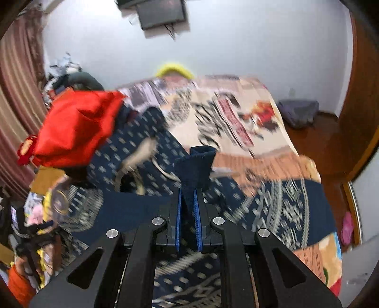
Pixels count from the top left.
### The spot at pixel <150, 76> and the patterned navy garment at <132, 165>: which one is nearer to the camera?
patterned navy garment at <132, 165>

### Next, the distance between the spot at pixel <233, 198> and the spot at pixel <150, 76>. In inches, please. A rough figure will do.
55

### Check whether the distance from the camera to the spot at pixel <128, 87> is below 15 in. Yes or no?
no

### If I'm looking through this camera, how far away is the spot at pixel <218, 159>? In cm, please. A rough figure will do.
33

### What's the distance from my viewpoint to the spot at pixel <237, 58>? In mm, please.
1001

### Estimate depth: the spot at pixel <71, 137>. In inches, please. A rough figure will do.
9

